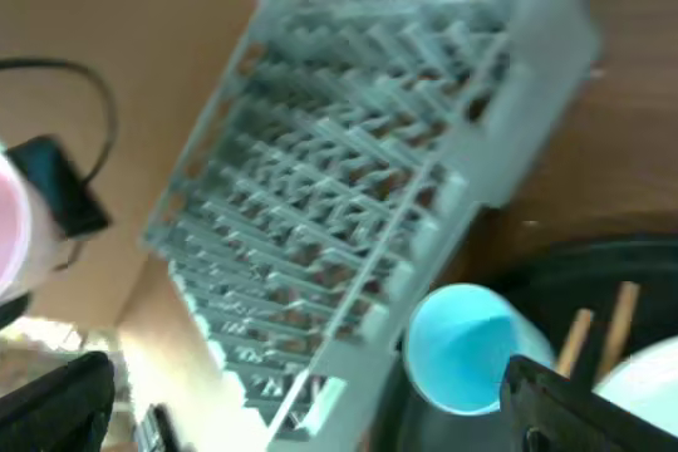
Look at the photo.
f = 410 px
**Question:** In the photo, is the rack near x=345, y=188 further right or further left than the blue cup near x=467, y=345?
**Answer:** Left.

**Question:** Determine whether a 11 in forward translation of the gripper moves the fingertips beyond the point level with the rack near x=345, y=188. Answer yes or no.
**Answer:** No.

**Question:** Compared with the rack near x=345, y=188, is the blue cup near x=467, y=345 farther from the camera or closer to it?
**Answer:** Closer.

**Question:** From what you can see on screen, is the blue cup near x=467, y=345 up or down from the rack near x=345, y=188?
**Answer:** Down.

